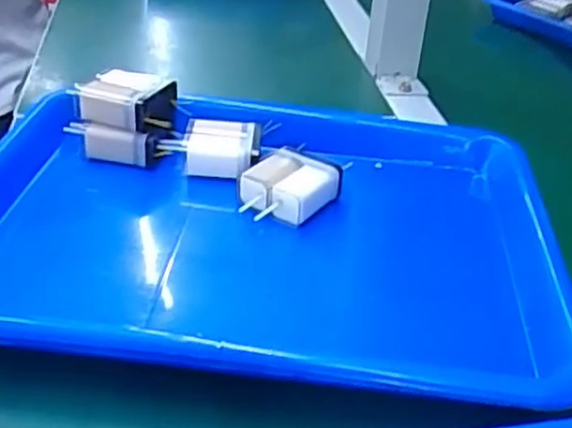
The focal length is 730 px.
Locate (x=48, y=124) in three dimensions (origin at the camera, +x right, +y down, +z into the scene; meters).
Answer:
(-0.161, -0.061, 0.500)

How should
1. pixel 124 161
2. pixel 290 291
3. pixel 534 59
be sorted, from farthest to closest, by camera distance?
1. pixel 534 59
2. pixel 290 291
3. pixel 124 161

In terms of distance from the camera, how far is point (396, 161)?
0.509 m

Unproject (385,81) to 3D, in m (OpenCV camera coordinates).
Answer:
(0.090, -0.120, 0.656)

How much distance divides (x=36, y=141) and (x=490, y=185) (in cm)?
31.7

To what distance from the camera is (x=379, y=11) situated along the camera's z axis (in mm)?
652

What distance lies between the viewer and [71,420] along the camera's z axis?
32.4cm

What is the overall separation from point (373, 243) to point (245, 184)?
0.152m

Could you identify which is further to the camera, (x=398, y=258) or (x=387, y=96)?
(x=387, y=96)

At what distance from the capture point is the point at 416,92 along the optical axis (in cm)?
64.0

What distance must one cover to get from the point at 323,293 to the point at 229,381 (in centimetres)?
25.8

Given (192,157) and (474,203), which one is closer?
(192,157)

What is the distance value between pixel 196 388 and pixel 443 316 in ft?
0.934

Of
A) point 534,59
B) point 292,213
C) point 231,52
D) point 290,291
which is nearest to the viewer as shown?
point 292,213

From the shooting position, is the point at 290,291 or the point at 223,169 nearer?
the point at 223,169

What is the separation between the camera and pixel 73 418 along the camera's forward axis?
325 millimetres

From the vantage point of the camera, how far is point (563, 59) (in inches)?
30.75

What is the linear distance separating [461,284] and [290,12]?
477mm

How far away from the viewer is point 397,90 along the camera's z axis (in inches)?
25.52

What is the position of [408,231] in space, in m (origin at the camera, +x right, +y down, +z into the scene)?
(0.091, 0.013, 0.544)

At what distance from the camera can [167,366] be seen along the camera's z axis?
0.347 metres

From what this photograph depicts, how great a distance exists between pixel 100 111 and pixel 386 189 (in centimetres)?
20.4

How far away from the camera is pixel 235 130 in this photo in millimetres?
493
